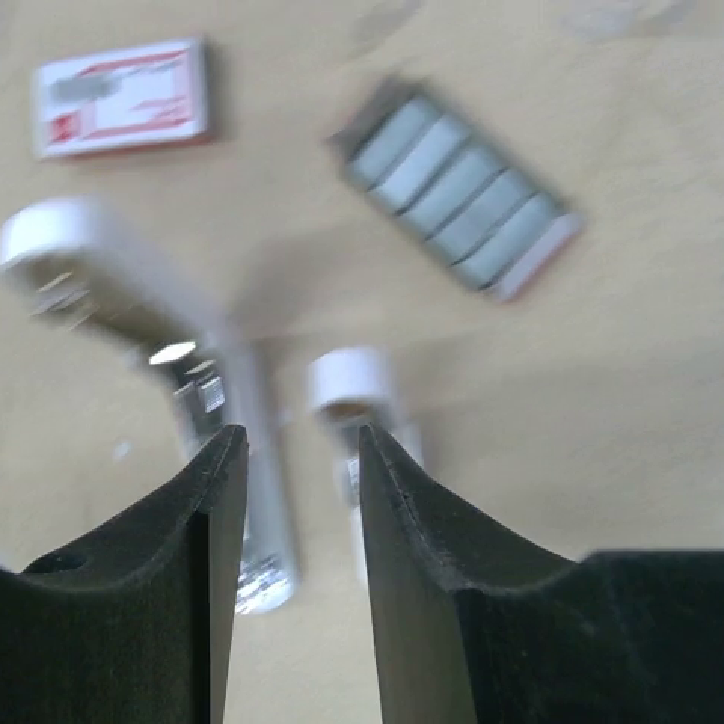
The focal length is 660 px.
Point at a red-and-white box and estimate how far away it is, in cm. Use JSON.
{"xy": [121, 98], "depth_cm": 24.9}
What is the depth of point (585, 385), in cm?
23.4
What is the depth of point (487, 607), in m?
0.046
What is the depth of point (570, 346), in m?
0.235
